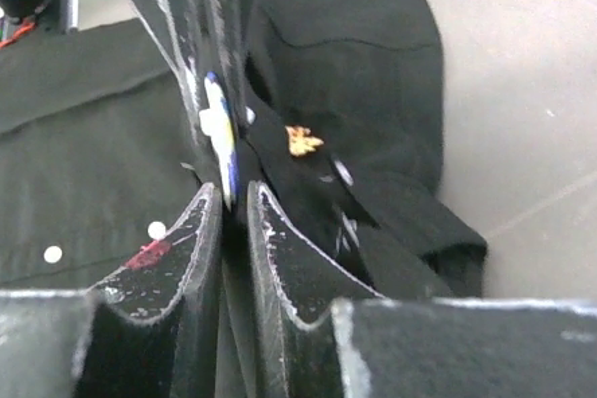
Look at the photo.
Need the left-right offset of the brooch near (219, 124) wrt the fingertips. 0.5 cm to the left to line up with the brooch near (219, 124).
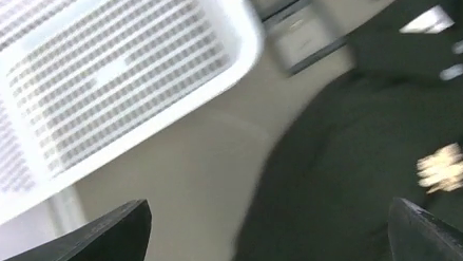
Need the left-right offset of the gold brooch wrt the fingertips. 17.7 cm to the right to line up with the gold brooch.
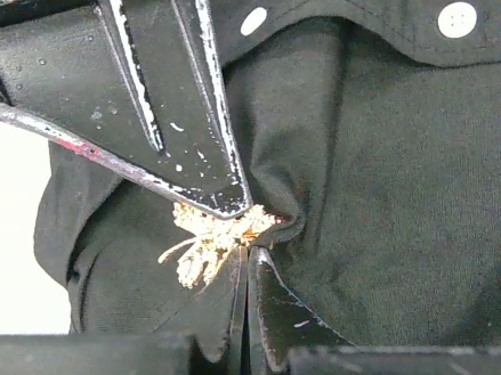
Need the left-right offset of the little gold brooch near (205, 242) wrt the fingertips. 1.4 cm to the left to line up with the little gold brooch near (205, 242).
